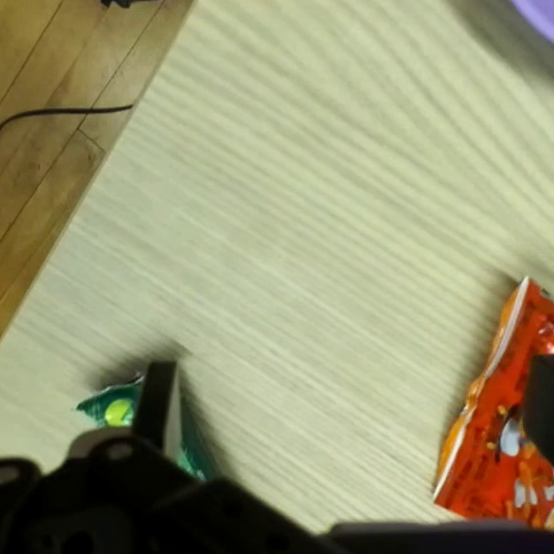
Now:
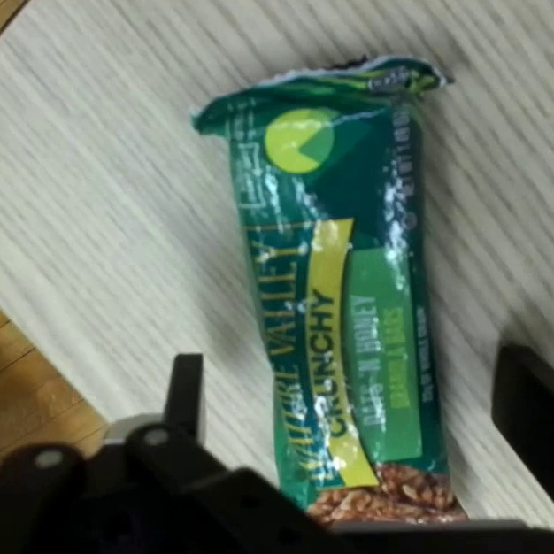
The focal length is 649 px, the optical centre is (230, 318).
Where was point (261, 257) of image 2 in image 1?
hidden
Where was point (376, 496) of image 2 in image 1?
hidden
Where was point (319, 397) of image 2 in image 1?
hidden
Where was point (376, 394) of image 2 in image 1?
hidden
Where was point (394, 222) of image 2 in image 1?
hidden
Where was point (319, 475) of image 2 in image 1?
hidden
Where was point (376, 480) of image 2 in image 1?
hidden
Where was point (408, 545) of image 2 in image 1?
on the gripper
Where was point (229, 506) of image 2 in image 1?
on the gripper
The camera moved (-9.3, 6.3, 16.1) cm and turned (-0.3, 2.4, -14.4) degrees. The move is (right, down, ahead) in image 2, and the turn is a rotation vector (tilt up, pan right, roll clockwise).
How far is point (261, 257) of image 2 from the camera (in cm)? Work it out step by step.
Same point in image 1: hidden, so can't triangulate
Depth by eye ≈ 15.4 cm
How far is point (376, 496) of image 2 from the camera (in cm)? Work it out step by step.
Same point in image 1: hidden, so can't triangulate
Depth by eye ≈ 17.0 cm
